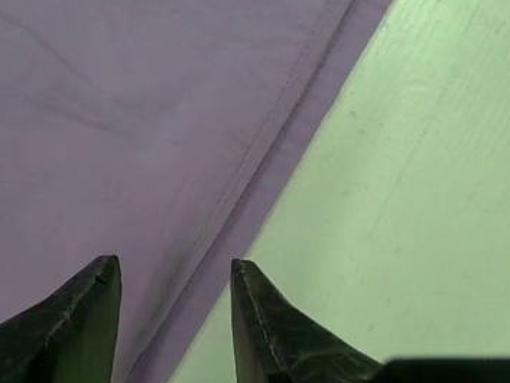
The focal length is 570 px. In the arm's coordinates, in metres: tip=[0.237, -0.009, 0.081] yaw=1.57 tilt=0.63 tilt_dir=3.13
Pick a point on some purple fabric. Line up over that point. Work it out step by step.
Purple fabric: at (26, 67)
Spot straight below the gripper: (181, 207)
Error right in the picture ≈ -0.054 m
Error up in the picture ≈ 0.052 m
Picture right, in the arm's axes = (cos(yaw), sin(yaw)) = (cos(1.57), sin(1.57)) = (0.001, 1.000)
Picture up, in the arm's axes = (-sin(yaw), cos(yaw)) = (-1.000, 0.001)
Move = error right · picture right + error up · picture up = -0.054 · (0.001, 1.000) + 0.052 · (-1.000, 0.001) = (-0.052, -0.054) m
New position = tip + move = (0.237, -0.009) + (-0.052, -0.054) = (0.185, -0.063) m
Distance to move = √((-0.052)² + (-0.054)²) = 0.075 m
Lined up before the move (within 0.02 m)? 0.075 ≥ 0.02, so no
